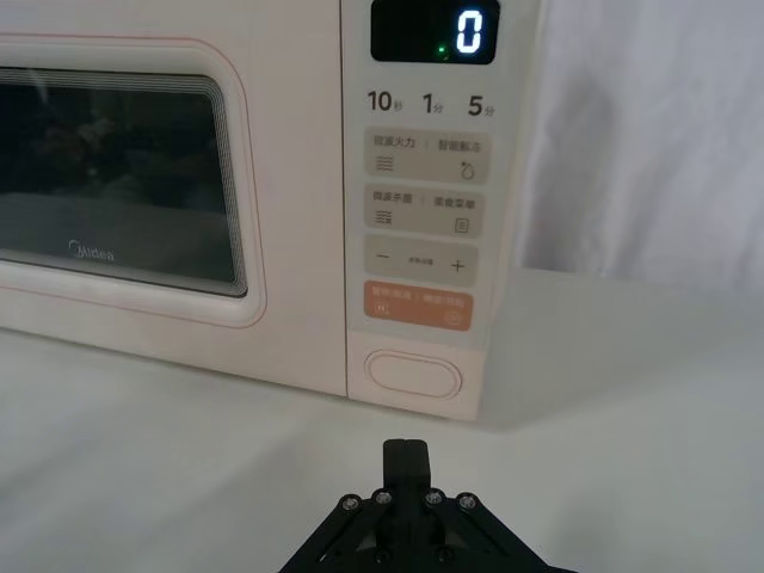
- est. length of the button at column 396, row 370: 5.7 cm
